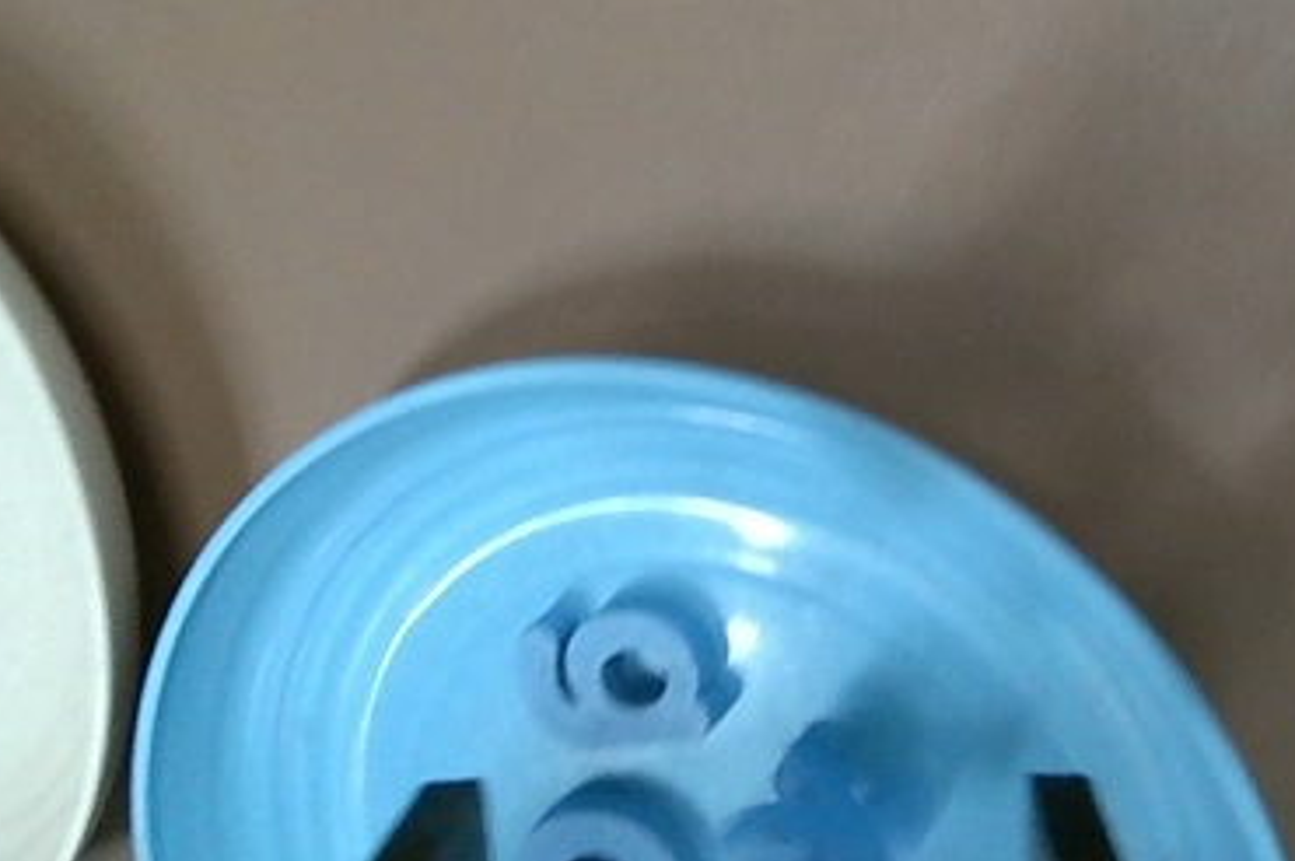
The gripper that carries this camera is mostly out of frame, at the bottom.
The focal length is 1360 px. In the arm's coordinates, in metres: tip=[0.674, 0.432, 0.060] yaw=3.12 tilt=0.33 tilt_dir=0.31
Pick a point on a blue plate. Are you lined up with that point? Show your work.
Blue plate: pixel (750, 659)
Spot straight below the gripper: (883, 635)
Gap right in the image: about -0.023 m
Gap up in the image: about -0.007 m
Image right, in the arm's axes = (cos(yaw), sin(yaw)) = (cos(3.12), sin(3.12)) = (-1.000, 0.022)
Image up, in the arm's axes = (-sin(yaw), cos(yaw)) = (-0.022, -1.000)
Move = gap right * image right + gap up * image up = -0.023 * (-1.000, 0.022) + (-0.007) * (-0.022, -1.000) = (0.023, 0.006) m
New position = tip + move = (0.674, 0.432) + (0.023, 0.006) = (0.697, 0.438) m
Length of the move = sqrt(0.023^2 + 0.006^2) = 0.024 m
Lined up (within 0.02 m)? 0.024 >= 0.02, so no
